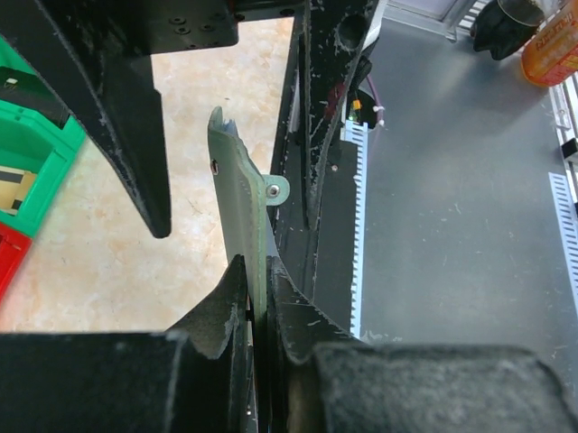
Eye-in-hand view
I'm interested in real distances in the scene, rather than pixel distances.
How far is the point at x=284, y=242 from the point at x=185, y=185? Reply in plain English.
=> 155 mm or so.
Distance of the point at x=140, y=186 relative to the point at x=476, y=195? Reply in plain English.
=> I get 626 mm.
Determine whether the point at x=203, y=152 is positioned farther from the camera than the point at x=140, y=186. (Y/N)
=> Y
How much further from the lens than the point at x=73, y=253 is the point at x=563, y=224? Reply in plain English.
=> About 226 mm.
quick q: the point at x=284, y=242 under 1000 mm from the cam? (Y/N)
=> Y
